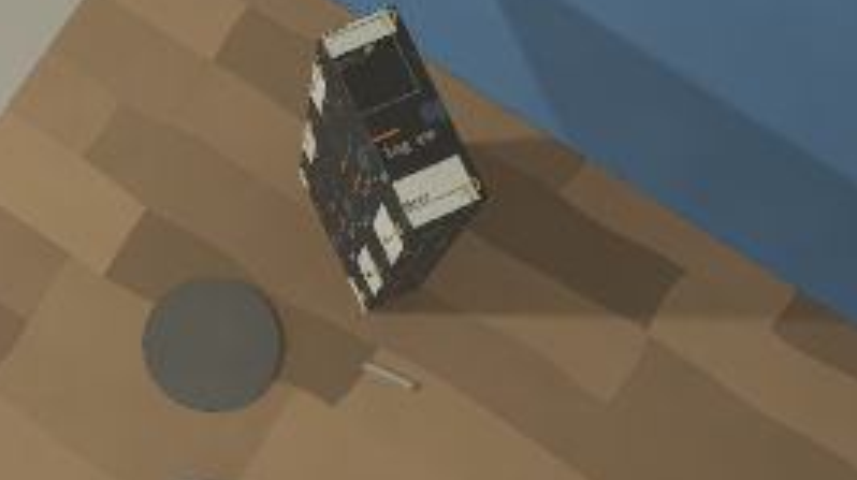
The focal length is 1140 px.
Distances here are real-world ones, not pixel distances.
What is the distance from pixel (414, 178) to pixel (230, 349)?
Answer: Around 263 mm
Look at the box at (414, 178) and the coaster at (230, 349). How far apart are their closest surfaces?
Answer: Around 59 mm
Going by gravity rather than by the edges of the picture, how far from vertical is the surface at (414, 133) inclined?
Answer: Around 90°
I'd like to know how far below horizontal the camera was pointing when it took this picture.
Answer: Around 74°
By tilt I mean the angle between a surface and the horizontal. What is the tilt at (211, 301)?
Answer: Around 0°
